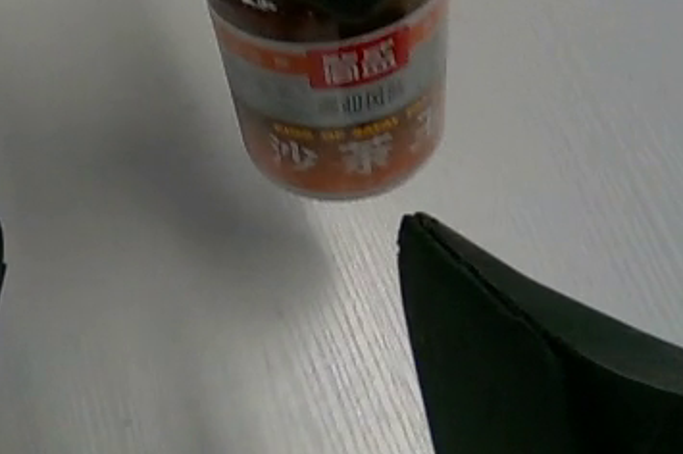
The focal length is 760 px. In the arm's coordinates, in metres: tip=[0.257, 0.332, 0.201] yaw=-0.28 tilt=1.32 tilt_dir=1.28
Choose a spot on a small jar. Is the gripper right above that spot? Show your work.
Small jar: pixel (347, 85)
Going straight down, the gripper lands at: (211, 370)
Gap right in the image: about 0.033 m
Gap up in the image: about 0.043 m
Image right, in the arm's axes = (cos(yaw), sin(yaw)) = (cos(-0.28), sin(-0.28)) = (0.961, -0.276)
Image up, in the arm's axes = (-sin(yaw), cos(yaw)) = (0.276, 0.961)
Move = gap right * image right + gap up * image up = 0.033 * (0.961, -0.276) + 0.043 * (0.276, 0.961) = (0.044, 0.032) m
Goal = tip + move = (0.257, 0.332) + (0.044, 0.032) = (0.301, 0.364) m
Distance to move = sqrt(0.044^2 + 0.032^2) = 0.054 m
Lined up (within 0.02 m)? 0.054 >= 0.02, so no
